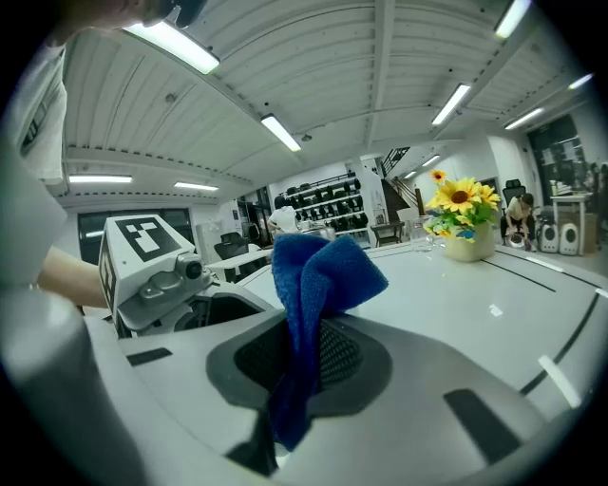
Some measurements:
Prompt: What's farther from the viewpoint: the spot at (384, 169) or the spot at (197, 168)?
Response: the spot at (384, 169)

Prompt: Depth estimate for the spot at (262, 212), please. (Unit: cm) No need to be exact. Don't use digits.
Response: four hundred fifty-five centimetres

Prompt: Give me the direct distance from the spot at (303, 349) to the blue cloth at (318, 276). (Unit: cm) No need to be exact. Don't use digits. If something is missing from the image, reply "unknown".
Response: five centimetres

